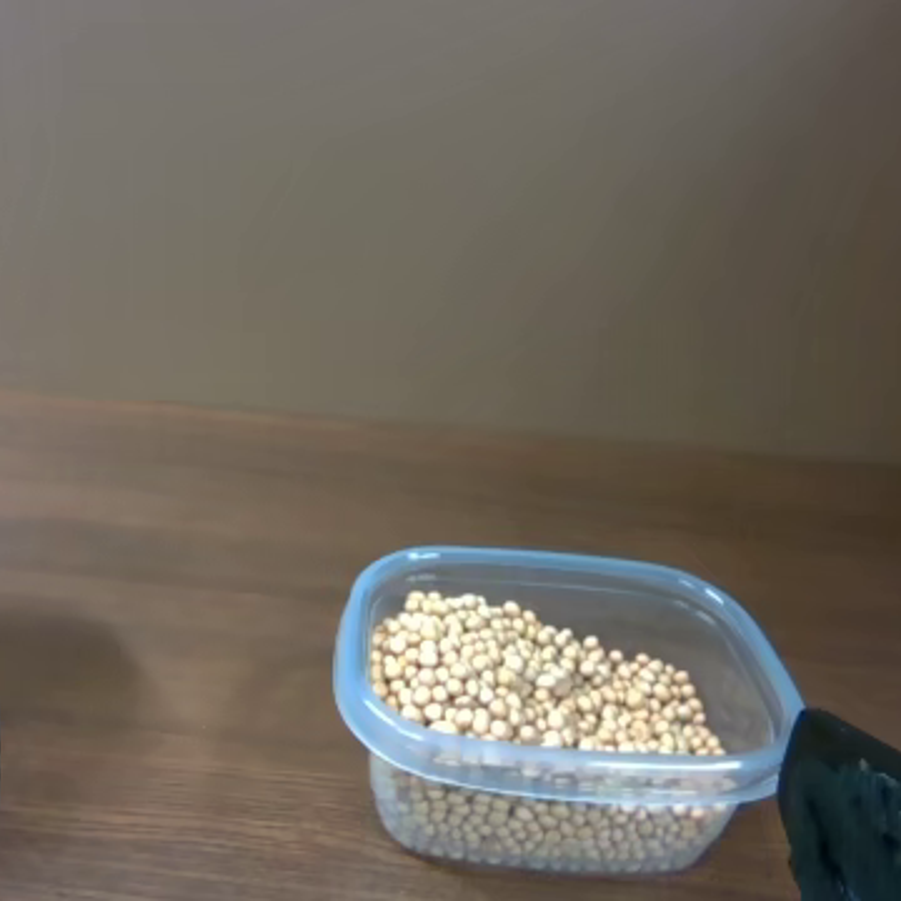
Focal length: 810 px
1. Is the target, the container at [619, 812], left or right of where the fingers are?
Right, judging by the image.
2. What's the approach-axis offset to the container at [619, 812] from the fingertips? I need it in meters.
0.116 meters from the fingertips.
